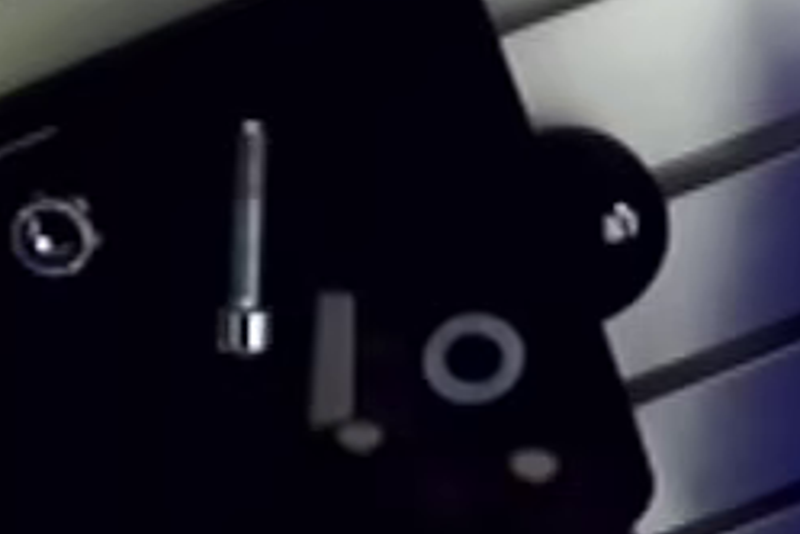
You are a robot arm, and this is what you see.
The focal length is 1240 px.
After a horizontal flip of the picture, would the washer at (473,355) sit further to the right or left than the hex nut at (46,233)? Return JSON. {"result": "left"}
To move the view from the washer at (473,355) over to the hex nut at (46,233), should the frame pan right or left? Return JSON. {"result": "left"}
